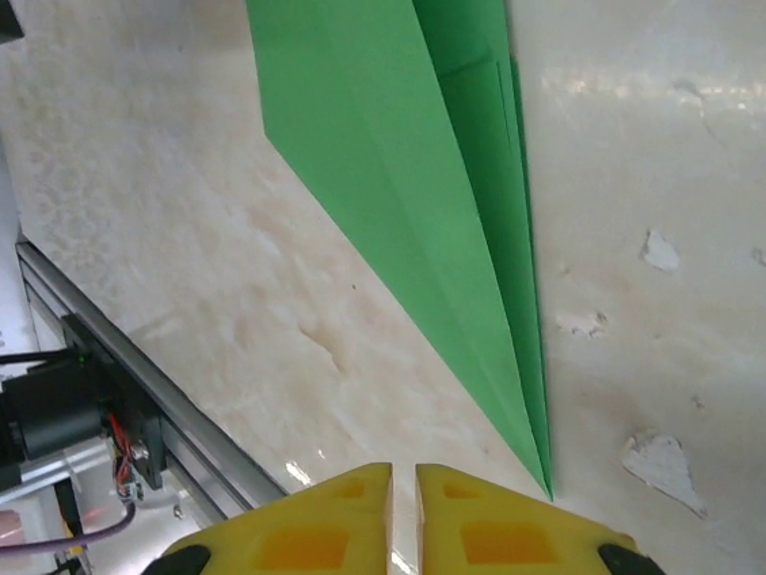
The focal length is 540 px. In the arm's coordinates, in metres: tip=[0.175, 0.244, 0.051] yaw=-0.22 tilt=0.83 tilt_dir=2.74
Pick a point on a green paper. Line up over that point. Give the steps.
Green paper: at (354, 109)
Where the gripper would land: (539, 404)
Gap right in the image ≈ -0.062 m
Gap up in the image ≈ 0.064 m
Image right, in the arm's axes = (cos(yaw), sin(yaw)) = (cos(-0.22), sin(-0.22)) = (0.976, -0.218)
Image up, in the arm's axes = (-sin(yaw), cos(yaw)) = (0.218, 0.976)
Move = gap right × image right + gap up × image up = -0.062 × (0.976, -0.218) + 0.064 × (0.218, 0.976) = (-0.047, 0.076) m
Goal = tip + move = (0.175, 0.244) + (-0.047, 0.076) = (0.128, 0.320) m
Length of the move = √((-0.047)² + 0.076²) = 0.089 m
Lined up before the move (within 0.02 m)? 0.089 ≥ 0.02, so no
